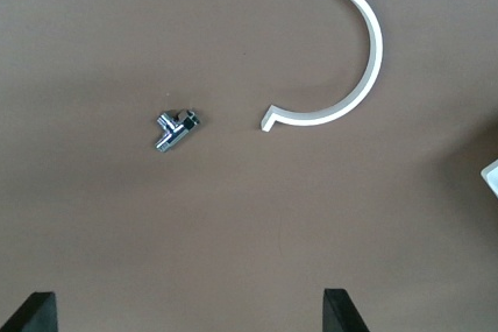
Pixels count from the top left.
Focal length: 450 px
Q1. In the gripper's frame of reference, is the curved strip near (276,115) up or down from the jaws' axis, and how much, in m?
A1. 0.047 metres up

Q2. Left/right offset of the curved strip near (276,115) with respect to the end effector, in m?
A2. 0.072 metres right

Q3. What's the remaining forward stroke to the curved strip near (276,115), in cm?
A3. Around 35.1 centimetres

